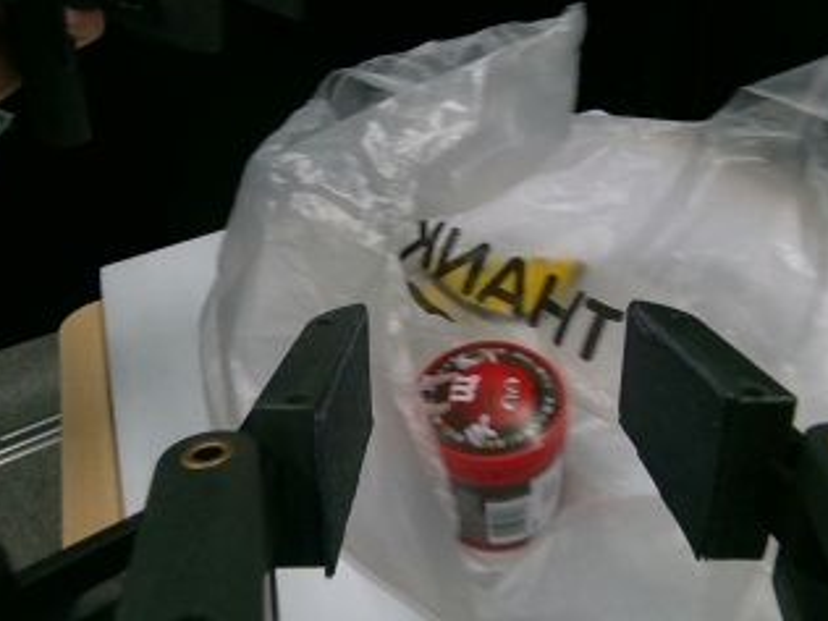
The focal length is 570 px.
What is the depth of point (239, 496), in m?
0.062
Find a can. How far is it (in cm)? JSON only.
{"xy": [491, 383], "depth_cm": 23.4}
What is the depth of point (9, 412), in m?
1.223
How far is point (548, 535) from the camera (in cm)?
26.1
